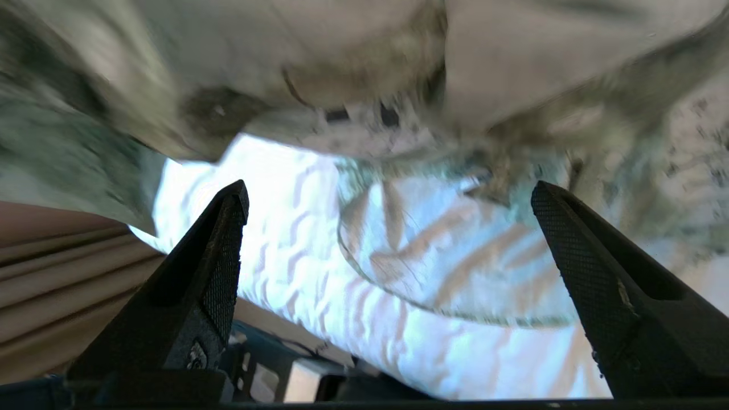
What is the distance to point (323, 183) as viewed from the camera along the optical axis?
49.2cm

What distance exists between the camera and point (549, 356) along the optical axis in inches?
15.18

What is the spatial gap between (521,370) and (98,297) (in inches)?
44.62

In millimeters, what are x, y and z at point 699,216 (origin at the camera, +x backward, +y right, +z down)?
(-289, 264, 6)

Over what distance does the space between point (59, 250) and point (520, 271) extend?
1212 mm

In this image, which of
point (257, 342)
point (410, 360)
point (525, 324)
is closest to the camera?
point (525, 324)

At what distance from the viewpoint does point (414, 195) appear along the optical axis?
0.420 meters

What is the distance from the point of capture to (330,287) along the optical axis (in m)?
0.516

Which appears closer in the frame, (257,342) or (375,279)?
(375,279)

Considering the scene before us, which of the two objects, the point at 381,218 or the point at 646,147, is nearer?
the point at 646,147

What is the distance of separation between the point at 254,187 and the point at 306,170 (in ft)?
0.322

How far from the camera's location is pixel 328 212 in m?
0.495

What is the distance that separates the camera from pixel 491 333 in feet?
1.362

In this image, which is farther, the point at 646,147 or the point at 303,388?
the point at 303,388

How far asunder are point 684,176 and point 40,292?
51.69 inches

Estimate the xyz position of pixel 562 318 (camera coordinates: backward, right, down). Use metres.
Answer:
(-0.361, 0.194, 0.109)

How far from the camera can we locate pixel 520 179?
34.5 cm

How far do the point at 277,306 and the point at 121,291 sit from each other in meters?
0.793

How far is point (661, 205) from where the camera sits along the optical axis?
0.296 meters

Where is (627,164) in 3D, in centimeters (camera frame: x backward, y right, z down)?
(-29.7, 21.2, -3.6)

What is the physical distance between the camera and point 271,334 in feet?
1.930

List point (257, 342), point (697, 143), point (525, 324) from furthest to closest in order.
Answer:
point (257, 342)
point (525, 324)
point (697, 143)

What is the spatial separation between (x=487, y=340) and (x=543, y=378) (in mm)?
67
